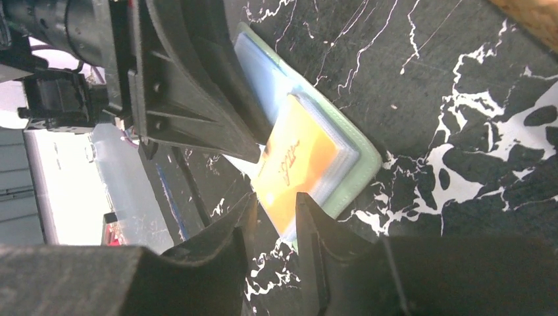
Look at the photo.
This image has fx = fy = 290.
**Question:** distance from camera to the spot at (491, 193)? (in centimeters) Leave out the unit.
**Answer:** 12

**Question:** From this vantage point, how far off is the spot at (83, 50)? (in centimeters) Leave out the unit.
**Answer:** 18

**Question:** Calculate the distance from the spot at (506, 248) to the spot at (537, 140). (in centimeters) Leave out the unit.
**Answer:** 10

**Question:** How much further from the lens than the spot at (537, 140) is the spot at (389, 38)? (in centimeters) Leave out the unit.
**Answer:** 4

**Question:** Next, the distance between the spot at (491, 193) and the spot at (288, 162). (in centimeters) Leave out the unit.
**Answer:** 11

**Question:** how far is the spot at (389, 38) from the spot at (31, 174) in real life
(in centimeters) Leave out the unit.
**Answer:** 268

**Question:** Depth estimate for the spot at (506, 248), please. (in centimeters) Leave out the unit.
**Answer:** 3

